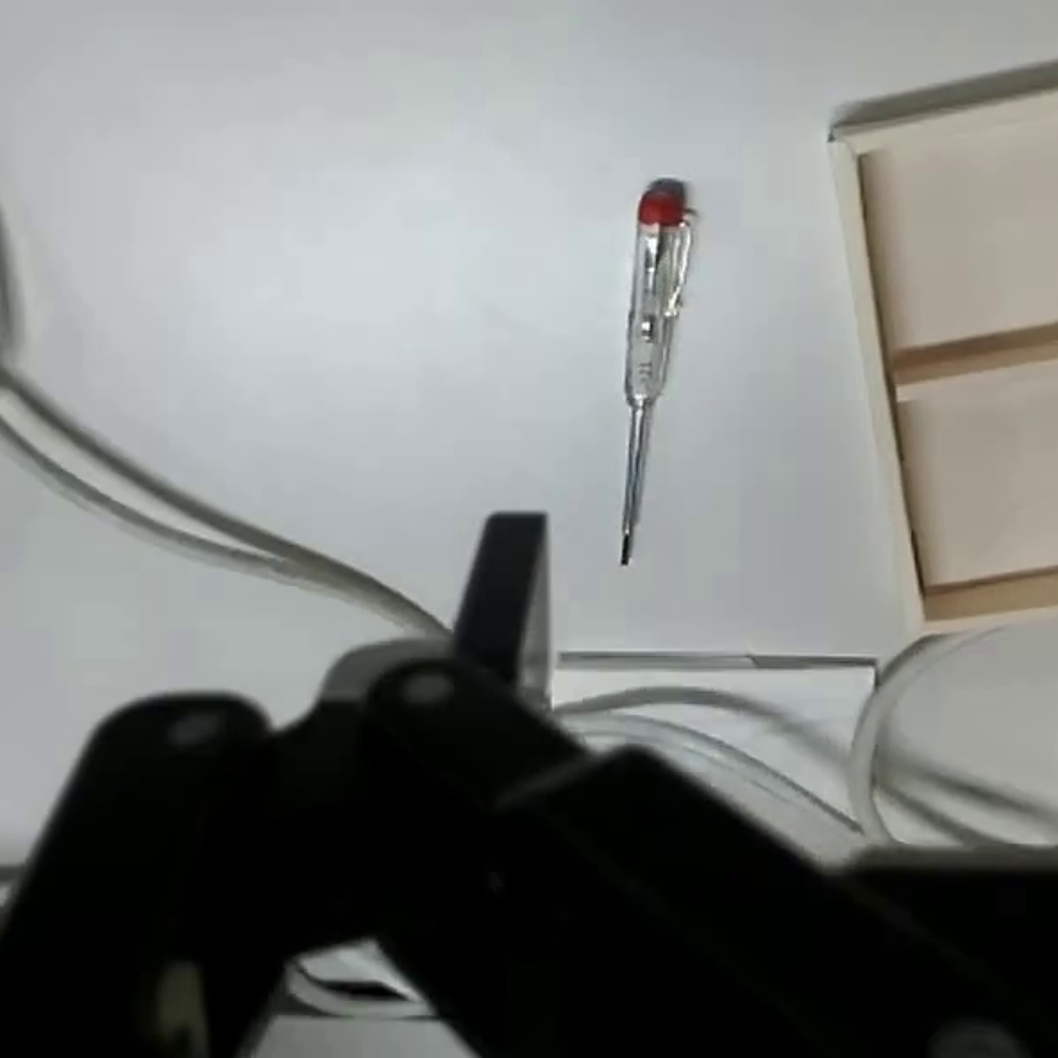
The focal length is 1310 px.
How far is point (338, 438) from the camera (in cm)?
48.4
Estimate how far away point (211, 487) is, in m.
0.49
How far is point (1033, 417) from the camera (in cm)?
46.3
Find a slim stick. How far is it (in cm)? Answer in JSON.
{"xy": [651, 326], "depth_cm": 46.0}
